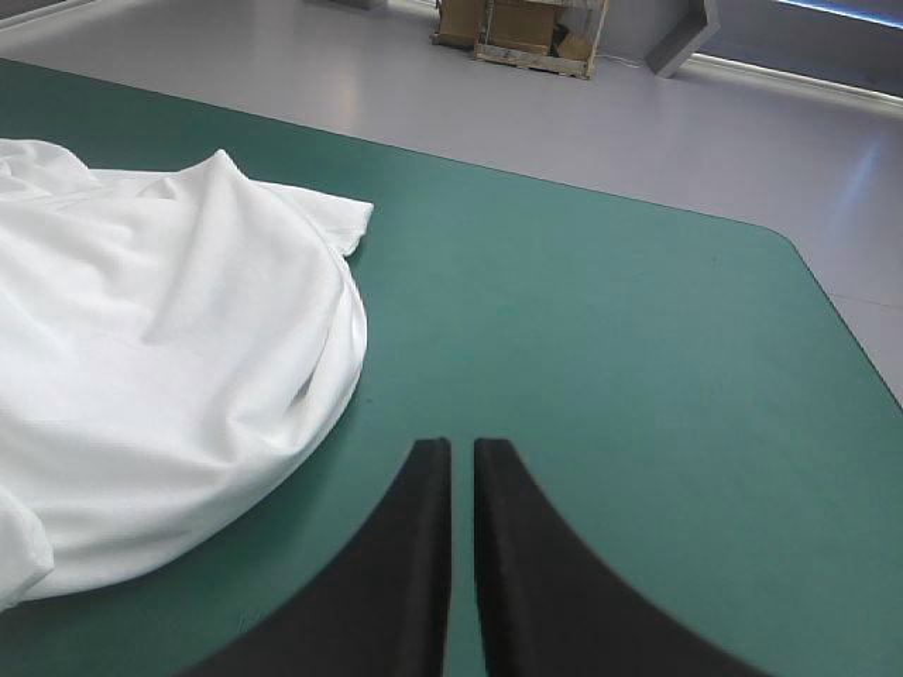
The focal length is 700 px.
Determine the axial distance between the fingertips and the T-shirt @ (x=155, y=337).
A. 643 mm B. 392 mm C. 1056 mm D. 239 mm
D.
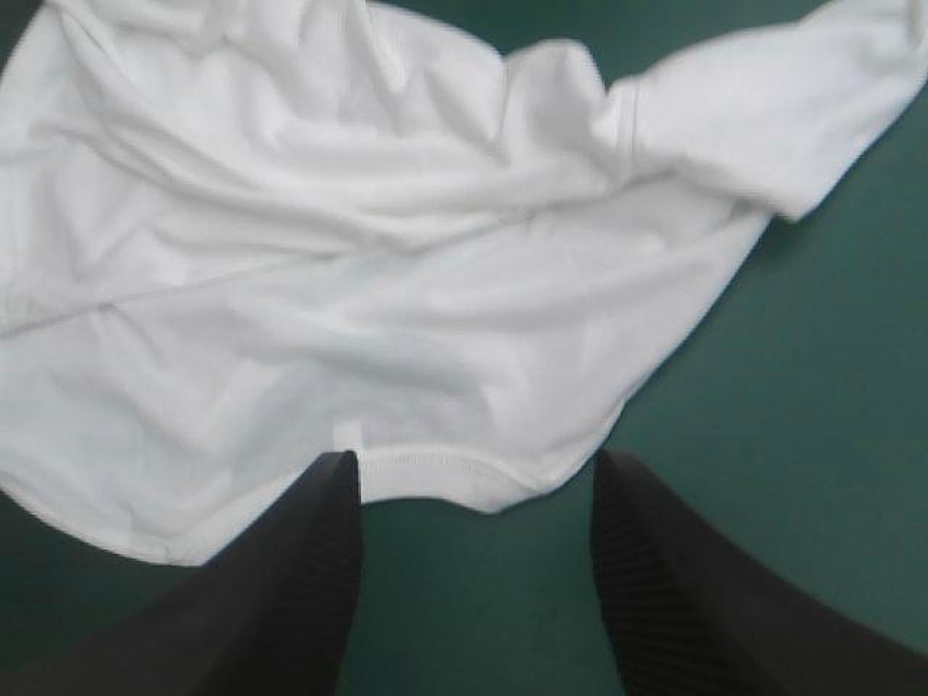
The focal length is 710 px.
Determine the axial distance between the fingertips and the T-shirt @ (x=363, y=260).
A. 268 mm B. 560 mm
A.
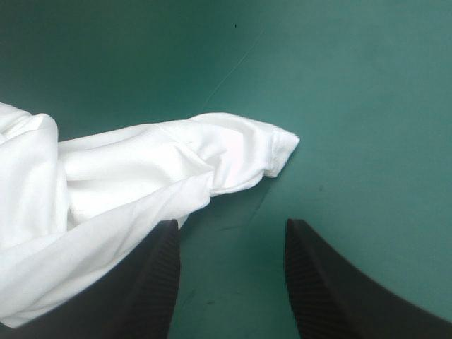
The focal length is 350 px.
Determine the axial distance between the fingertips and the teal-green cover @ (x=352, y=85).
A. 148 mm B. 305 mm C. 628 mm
A.
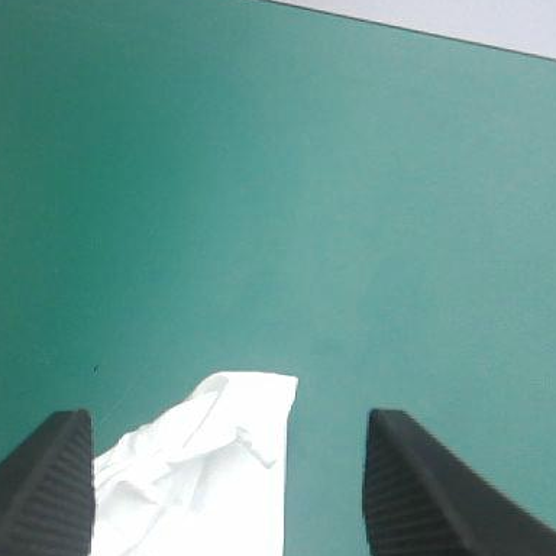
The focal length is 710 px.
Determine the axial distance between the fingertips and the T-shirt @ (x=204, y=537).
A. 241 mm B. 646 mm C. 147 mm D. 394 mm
C.
